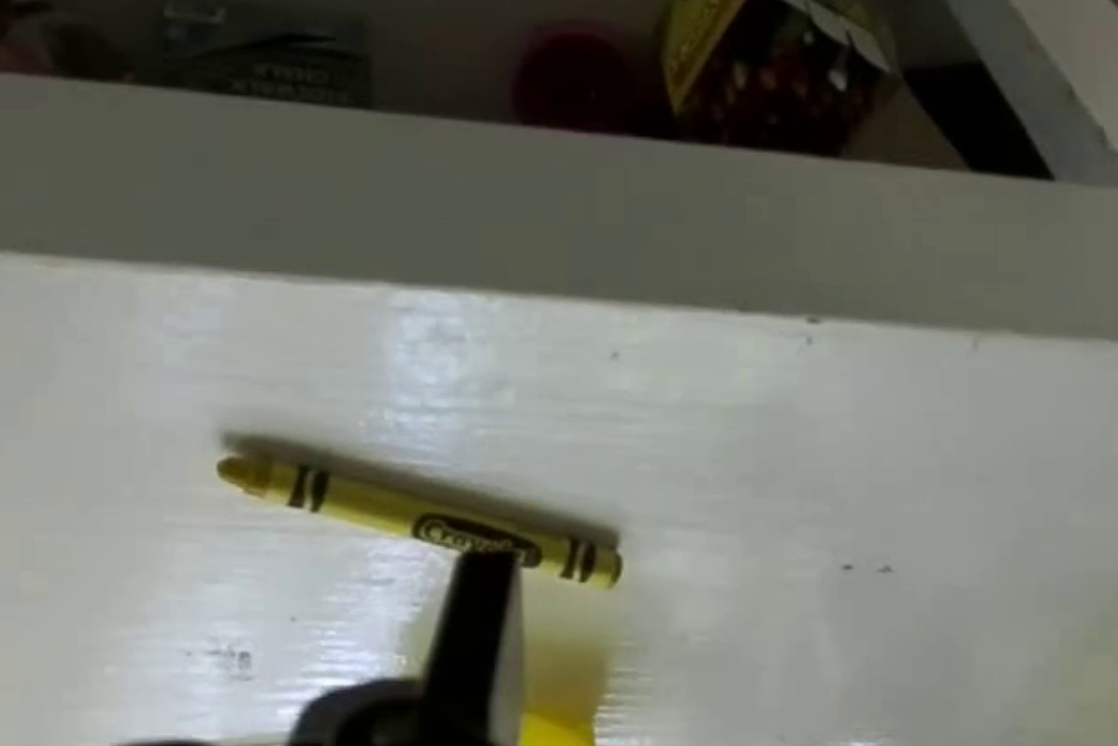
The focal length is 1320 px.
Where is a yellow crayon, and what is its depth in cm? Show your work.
Pixel: (275, 480)
Edges: (218, 464), (621, 571)
Size in the image = √((621 - 218)² + (571 - 464)²) = 417 px
Actual size ≈ 8.8 cm
Depth = focal length · actual size / size in the image = 1320 · 8.8 / 417 = 27.9 cm
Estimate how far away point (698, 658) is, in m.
0.322
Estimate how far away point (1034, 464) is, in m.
0.285
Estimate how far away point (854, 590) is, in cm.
31.0
